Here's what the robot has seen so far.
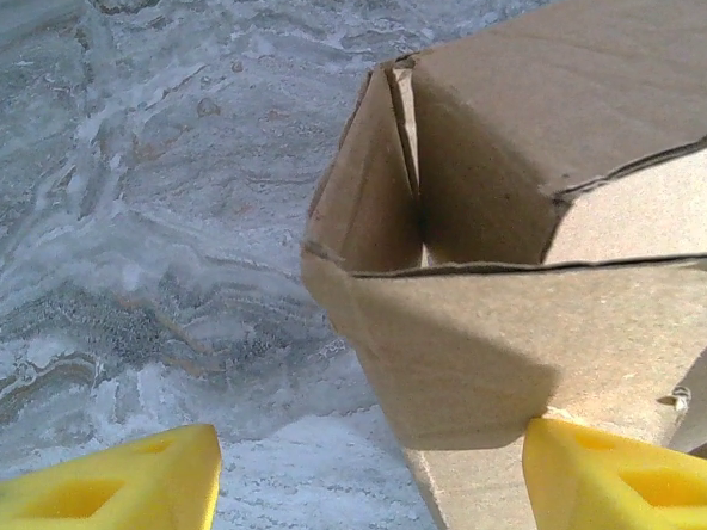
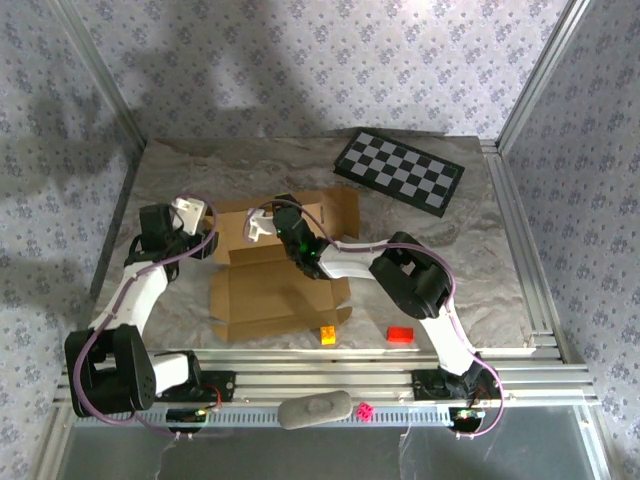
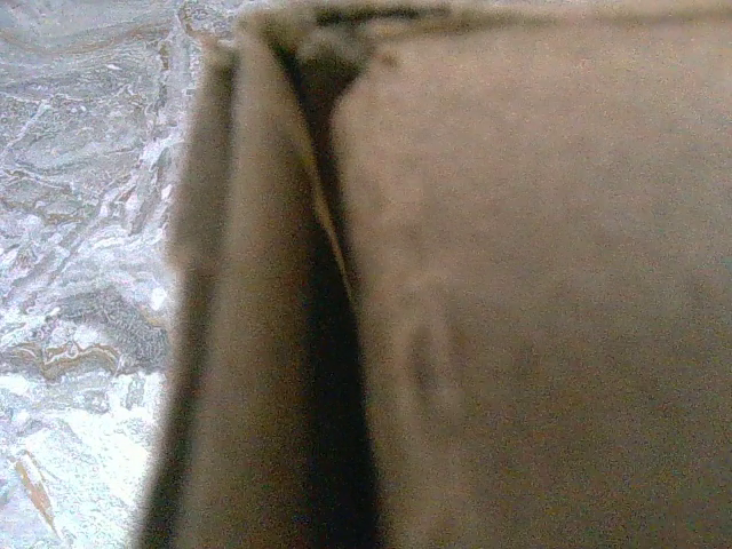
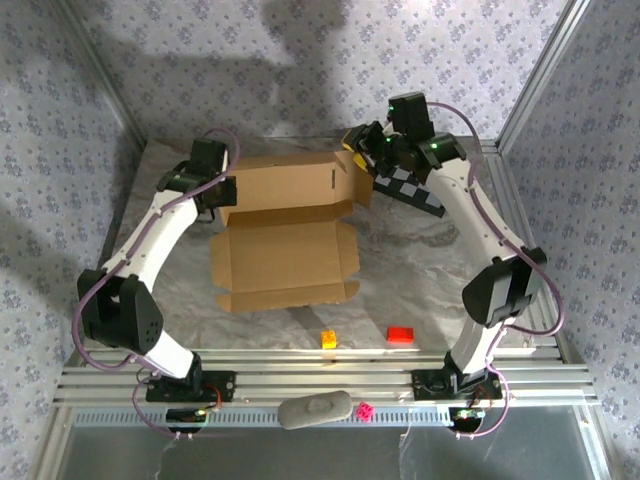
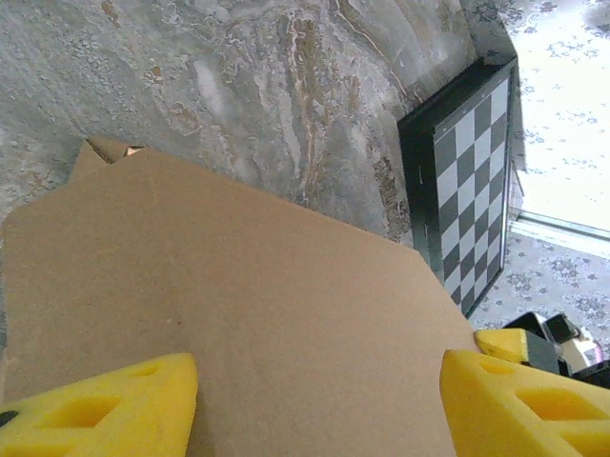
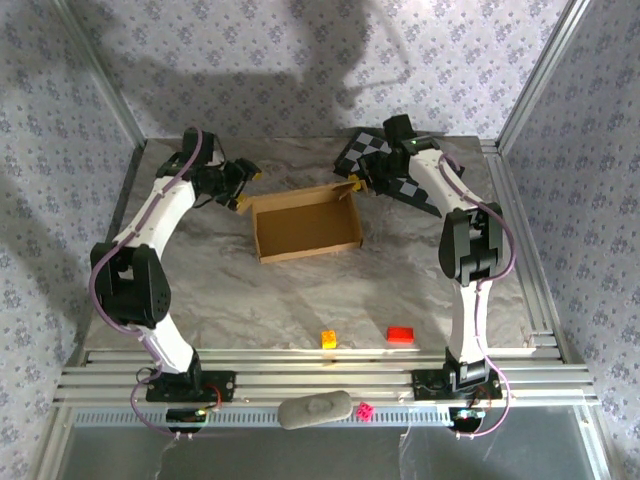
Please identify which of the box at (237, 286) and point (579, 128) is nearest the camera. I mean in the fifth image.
box at (237, 286)
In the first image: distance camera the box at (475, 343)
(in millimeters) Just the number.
70
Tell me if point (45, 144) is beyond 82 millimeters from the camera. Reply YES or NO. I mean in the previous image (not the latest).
YES
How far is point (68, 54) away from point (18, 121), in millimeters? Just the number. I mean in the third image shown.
64
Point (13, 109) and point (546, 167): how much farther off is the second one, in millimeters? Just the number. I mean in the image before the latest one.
432
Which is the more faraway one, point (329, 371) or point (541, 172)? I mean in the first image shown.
point (329, 371)
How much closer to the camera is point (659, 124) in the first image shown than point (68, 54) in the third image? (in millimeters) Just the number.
271
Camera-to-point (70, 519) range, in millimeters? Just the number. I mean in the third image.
276
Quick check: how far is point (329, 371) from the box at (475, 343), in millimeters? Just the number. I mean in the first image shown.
151
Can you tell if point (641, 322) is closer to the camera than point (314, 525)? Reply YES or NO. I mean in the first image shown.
YES
